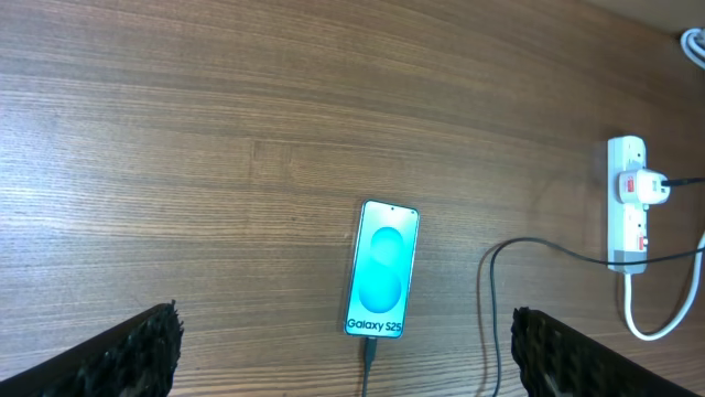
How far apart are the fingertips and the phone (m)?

about 0.304 m

